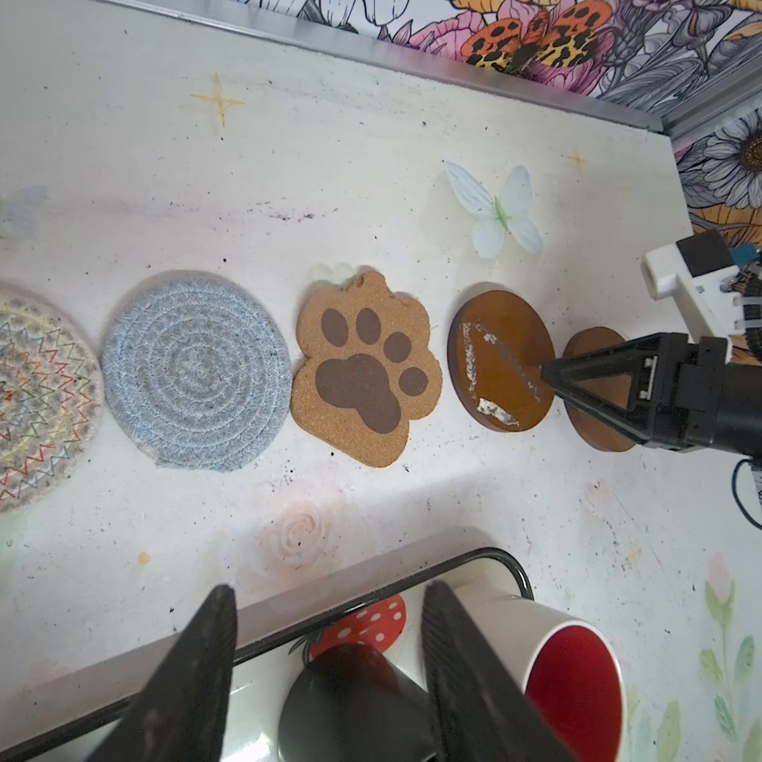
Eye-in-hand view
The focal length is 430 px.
How far ahead of the fingertips, along the approach axis, is the coasters at [192, 386] (millimeters)?

153 millimetres

so is the coasters at [192, 386] left of the tool tip or what
(yes/no)

Yes

